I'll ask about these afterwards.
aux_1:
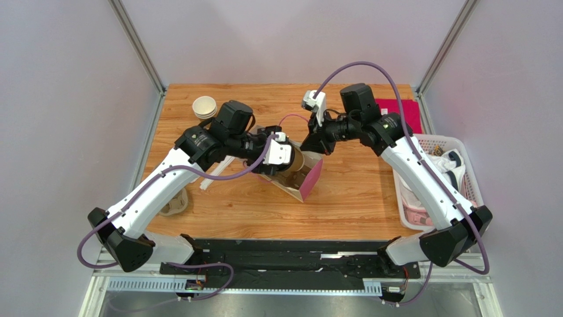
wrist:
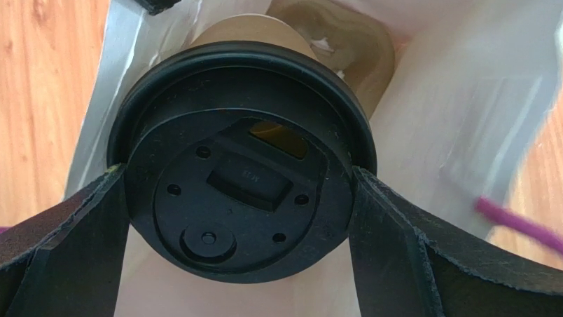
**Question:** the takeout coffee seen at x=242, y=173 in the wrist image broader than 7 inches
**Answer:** no

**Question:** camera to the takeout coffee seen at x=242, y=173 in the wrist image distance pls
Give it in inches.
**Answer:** 6 inches

